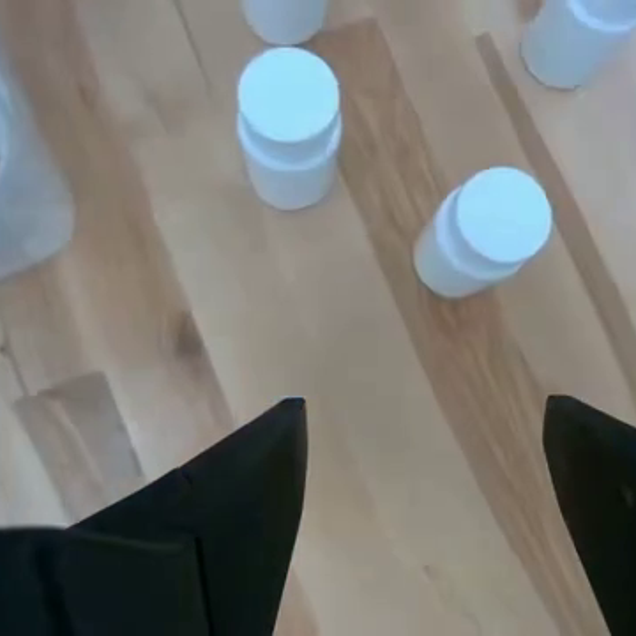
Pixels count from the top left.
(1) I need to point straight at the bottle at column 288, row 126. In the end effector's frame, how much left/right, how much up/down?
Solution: left by 4.2 centimeters, up by 5.2 centimeters
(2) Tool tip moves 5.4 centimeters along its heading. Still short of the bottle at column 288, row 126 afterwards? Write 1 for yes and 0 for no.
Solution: 1
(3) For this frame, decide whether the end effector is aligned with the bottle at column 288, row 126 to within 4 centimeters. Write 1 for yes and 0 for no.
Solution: 0
